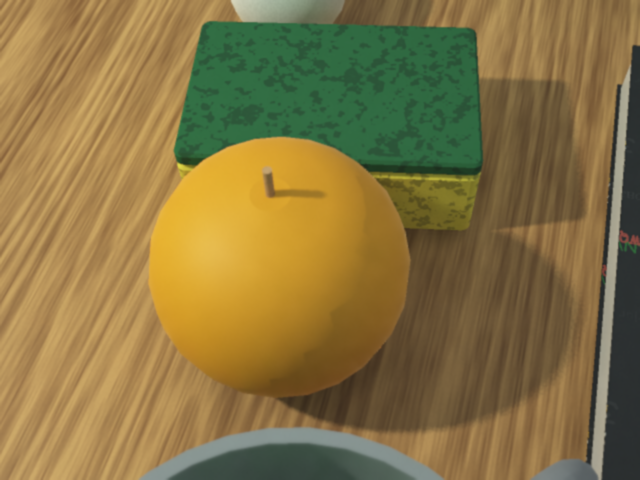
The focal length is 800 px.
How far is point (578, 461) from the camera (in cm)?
16.7
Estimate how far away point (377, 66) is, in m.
0.284
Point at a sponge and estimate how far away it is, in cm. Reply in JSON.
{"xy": [347, 104], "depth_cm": 27.4}
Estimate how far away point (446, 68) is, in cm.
28.3
